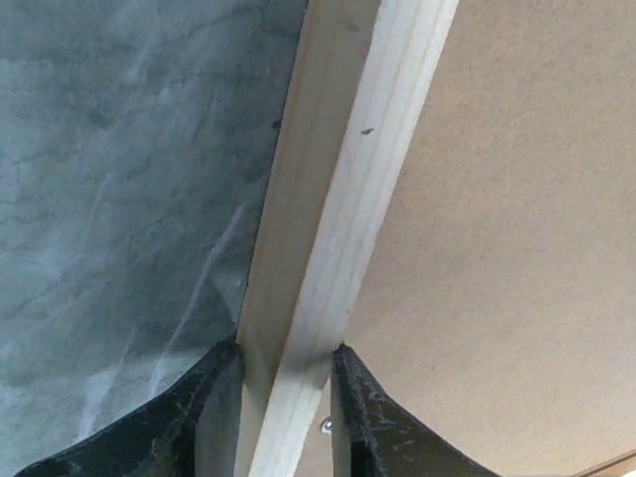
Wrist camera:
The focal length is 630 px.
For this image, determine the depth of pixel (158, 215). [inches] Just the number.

4.7

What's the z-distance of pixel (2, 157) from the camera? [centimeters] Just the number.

10.0

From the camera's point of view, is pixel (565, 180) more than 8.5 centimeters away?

Yes.

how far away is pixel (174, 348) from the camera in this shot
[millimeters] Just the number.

144

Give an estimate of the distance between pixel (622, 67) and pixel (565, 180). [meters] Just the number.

0.030

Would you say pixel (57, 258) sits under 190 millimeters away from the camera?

Yes.

